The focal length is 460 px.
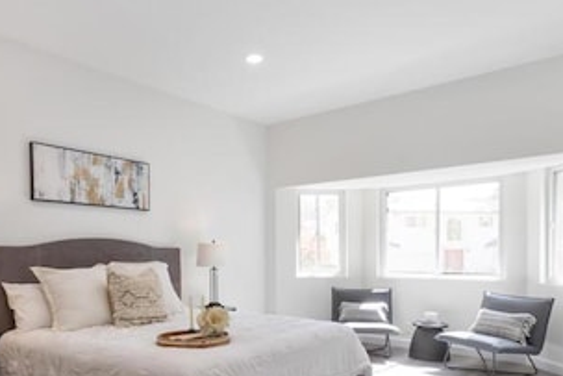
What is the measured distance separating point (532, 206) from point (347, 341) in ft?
10.1

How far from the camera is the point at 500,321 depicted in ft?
15.2

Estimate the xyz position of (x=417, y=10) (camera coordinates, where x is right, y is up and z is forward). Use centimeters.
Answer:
(87, 116, 354)

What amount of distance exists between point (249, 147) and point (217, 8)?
272cm

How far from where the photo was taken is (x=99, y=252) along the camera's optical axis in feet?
12.5

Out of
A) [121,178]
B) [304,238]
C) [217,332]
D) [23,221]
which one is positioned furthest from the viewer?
[304,238]

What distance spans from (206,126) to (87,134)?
159cm

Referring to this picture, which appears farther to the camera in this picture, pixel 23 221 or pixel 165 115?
pixel 165 115

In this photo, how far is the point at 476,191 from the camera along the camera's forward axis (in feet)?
19.2

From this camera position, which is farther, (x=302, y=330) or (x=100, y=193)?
(x=100, y=193)

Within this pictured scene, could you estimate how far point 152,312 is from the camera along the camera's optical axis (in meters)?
3.35

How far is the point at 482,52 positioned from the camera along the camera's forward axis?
4.34 m

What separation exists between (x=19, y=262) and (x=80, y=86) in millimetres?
1645

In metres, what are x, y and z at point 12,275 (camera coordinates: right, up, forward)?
(-2.07, -0.66, 3.15)

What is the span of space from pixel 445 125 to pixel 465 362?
8.12 ft

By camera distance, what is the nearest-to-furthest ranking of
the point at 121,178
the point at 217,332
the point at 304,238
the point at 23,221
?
the point at 217,332
the point at 23,221
the point at 121,178
the point at 304,238

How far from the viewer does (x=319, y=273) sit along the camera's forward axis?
6252 mm

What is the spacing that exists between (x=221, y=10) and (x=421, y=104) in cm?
258

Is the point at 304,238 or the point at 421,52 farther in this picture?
the point at 304,238

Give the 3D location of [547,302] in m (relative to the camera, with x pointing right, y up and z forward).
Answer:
(2.44, -1.13, 4.62)

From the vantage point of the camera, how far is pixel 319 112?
5808 mm

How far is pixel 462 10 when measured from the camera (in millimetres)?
3586

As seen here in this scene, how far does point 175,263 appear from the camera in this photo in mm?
4537
